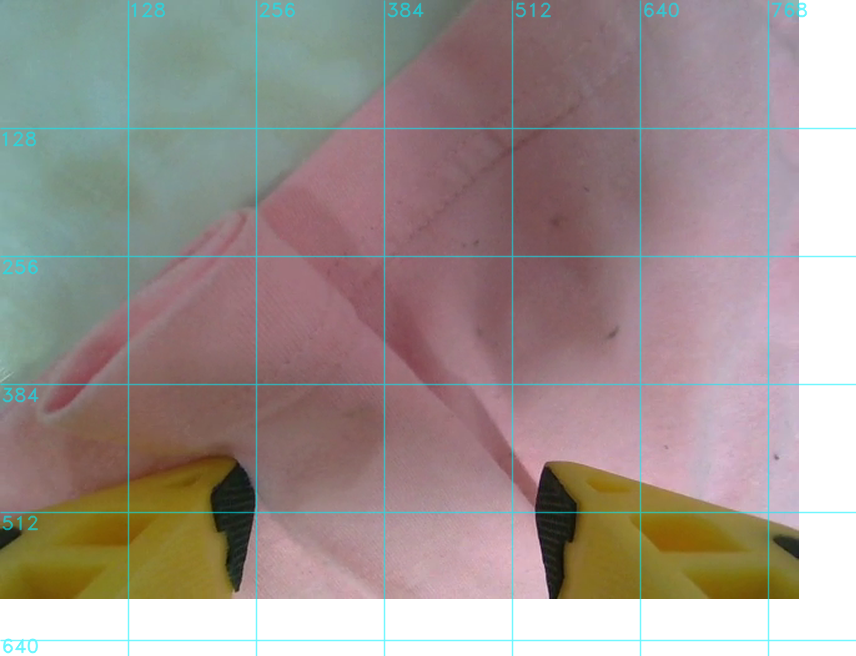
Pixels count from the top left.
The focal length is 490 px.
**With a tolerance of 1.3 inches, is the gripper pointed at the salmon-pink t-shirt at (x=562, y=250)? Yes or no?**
No

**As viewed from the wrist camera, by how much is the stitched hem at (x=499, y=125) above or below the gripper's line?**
Up: 2.4 inches

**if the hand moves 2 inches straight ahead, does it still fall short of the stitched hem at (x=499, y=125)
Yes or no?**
No

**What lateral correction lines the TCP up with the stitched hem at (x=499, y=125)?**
Right: 0.8 inches

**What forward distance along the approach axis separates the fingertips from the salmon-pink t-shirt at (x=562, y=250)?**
1.3 inches

